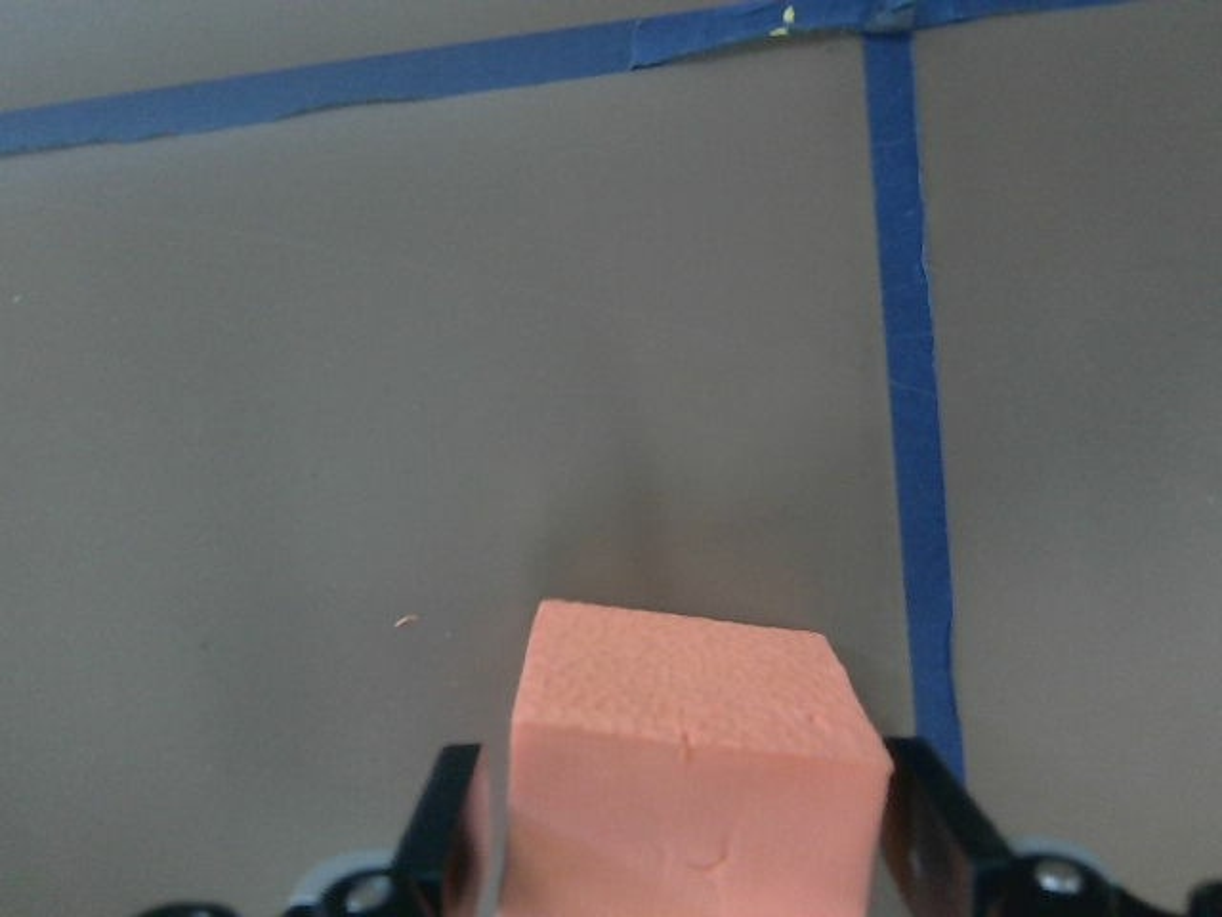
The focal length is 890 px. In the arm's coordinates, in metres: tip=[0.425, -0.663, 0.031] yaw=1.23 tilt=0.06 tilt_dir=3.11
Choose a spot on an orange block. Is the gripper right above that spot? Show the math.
Orange block: pixel (701, 763)
Spot straight below the gripper: (680, 781)
Offset right in the picture ≈ 0.002 m
Offset up in the picture ≈ 0.016 m
Picture right, in the arm's axes = (cos(yaw), sin(yaw)) = (cos(1.23), sin(1.23)) = (0.334, 0.942)
Picture up, in the arm's axes = (-sin(yaw), cos(yaw)) = (-0.942, 0.334)
Move = offset right × picture right + offset up × picture up = 0.002 × (0.334, 0.942) + 0.016 × (-0.942, 0.334) = (-0.014, 0.007) m
New position = tip + move = (0.425, -0.663) + (-0.014, 0.007) = (0.411, -0.656) m
Length of the move = √((-0.014)² + 0.007²) = 0.016 m
Lined up (within 0.02 m)? 0.016 < 0.02, so yes
